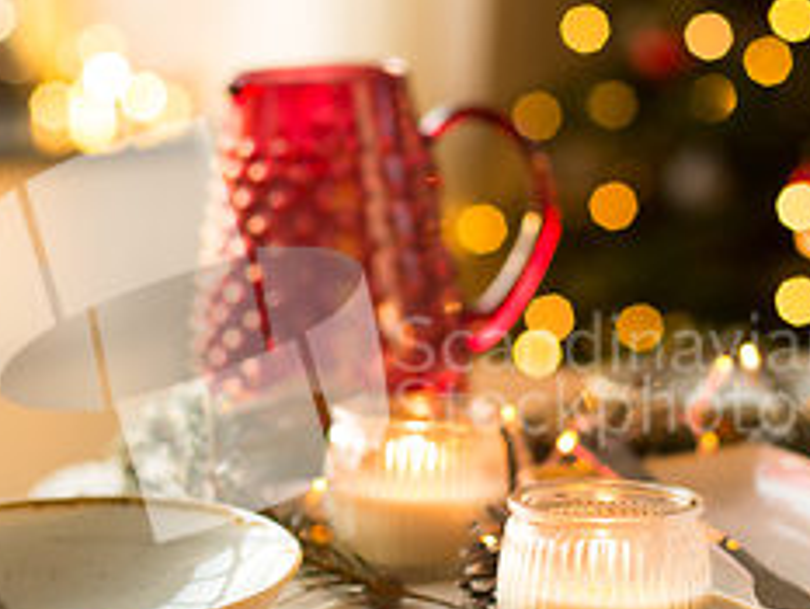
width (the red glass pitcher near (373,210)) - 7.3 inches.
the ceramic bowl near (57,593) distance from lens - 43.9 inches.
